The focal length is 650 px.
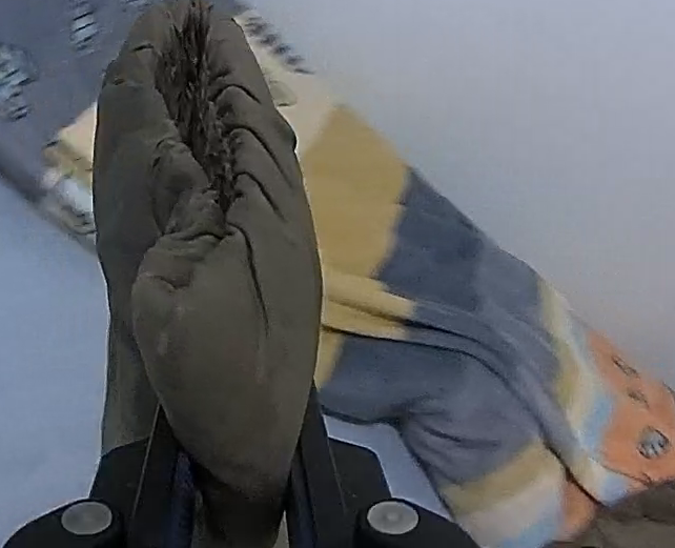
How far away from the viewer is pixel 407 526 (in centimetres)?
7.5

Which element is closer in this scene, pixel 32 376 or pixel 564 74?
pixel 32 376

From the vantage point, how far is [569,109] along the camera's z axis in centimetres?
86.7

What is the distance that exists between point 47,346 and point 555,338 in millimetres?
516

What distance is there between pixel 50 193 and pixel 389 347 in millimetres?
311

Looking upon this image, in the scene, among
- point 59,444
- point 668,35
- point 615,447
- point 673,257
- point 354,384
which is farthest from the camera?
point 673,257

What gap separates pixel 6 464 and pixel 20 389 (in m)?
0.057

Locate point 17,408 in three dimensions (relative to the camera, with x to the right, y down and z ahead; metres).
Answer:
(-0.198, 0.088, 0.365)

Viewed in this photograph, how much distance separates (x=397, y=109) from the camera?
942 millimetres

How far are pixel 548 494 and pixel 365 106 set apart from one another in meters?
0.623

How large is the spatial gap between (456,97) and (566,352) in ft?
1.378

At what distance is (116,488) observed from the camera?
81 mm

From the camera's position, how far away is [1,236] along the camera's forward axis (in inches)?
17.51

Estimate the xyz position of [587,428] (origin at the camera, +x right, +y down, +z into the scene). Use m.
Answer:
(0.262, 0.161, 0.627)

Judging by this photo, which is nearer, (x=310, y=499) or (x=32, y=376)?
(x=310, y=499)

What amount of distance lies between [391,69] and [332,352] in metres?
0.532

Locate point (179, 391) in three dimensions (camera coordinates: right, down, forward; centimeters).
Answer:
(-2.1, 1.6, 8.4)

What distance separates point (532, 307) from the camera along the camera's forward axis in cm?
69.8

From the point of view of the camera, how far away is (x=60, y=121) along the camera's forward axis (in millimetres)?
488

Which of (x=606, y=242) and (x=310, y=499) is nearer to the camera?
(x=310, y=499)

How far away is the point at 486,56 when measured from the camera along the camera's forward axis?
87.3 cm

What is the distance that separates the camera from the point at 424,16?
87.7 cm

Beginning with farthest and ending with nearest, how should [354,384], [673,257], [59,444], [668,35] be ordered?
[673,257], [668,35], [354,384], [59,444]
